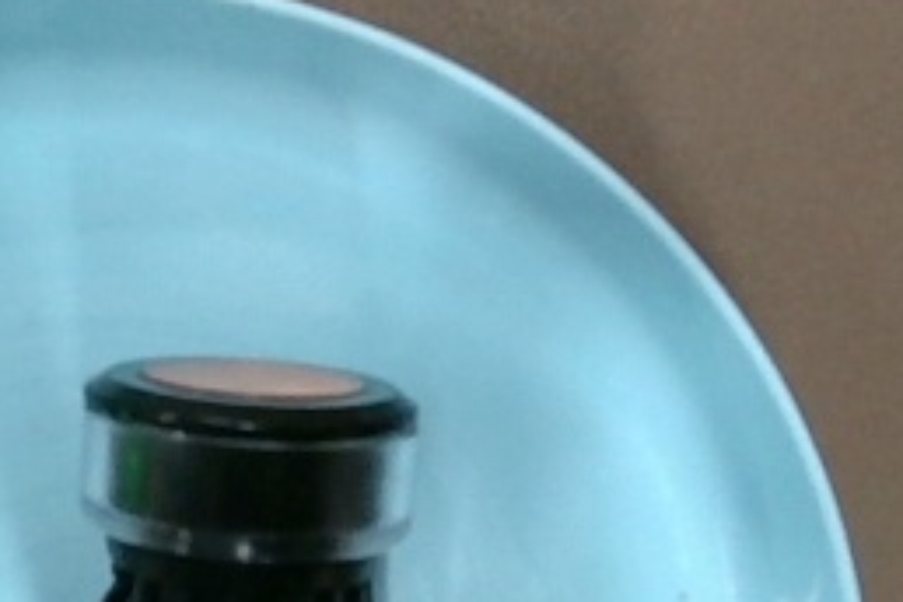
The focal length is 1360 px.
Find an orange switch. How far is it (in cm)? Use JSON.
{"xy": [246, 474], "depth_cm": 12.8}
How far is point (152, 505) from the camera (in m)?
0.131
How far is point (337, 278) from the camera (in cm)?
16.9
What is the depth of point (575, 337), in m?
0.167
